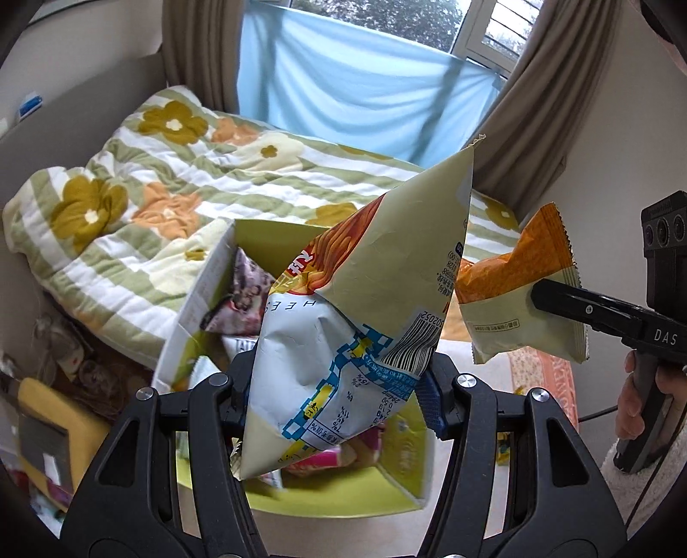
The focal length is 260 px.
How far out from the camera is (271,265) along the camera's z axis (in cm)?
35.7

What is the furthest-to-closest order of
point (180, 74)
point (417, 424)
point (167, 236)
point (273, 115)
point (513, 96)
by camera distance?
point (273, 115) → point (180, 74) → point (513, 96) → point (167, 236) → point (417, 424)

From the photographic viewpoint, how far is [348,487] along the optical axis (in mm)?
204

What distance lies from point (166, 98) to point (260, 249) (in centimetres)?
106.8

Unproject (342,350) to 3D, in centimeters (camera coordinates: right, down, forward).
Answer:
(0.0, 2.7, 7.9)

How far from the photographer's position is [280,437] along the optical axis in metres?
0.07

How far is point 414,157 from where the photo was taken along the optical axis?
4.593 ft

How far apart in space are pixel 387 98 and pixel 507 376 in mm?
1313

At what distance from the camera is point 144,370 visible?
0.78 metres

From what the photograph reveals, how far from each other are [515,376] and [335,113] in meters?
1.38

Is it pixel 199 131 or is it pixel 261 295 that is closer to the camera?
pixel 261 295

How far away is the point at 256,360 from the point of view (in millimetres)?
78

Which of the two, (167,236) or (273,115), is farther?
(273,115)

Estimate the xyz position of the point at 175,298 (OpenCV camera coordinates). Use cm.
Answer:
(-38.6, 8.2, 51.9)

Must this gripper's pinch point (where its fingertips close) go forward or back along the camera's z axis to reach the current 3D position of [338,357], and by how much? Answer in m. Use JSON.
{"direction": "back", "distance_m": 0.052}

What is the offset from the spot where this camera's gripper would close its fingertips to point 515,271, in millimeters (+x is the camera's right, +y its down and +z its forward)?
(108, -30, 10)

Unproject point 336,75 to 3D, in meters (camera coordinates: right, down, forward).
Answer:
(-0.033, -0.949, 1.095)

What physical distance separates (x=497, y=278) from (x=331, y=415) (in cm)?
13.4

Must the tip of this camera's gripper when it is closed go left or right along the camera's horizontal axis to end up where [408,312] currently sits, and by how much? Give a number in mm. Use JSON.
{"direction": "right", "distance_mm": 21}

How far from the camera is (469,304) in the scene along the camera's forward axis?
0.17m

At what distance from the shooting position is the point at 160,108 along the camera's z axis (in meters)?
0.77

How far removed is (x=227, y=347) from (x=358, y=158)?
972 mm

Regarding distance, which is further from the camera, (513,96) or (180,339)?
(513,96)

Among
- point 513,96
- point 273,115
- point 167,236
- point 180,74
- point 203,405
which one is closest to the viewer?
point 203,405

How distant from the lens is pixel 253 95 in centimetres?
119.4

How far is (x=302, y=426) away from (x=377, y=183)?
100.5 cm

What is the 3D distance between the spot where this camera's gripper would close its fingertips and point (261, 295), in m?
0.20
